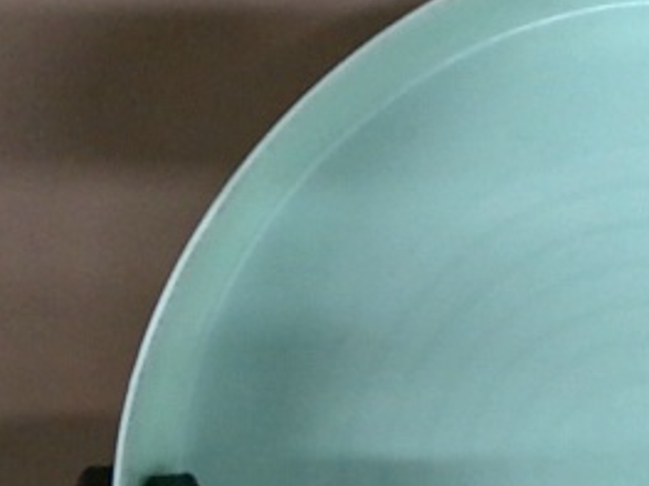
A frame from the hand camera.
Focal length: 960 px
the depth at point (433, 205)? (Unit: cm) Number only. 16.3
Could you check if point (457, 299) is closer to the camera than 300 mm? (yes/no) Yes.
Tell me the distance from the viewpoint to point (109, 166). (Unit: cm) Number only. 16.3
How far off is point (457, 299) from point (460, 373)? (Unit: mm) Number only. 14
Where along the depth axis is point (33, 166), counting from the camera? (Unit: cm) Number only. 16.2
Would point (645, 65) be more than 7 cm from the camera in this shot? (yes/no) Yes.
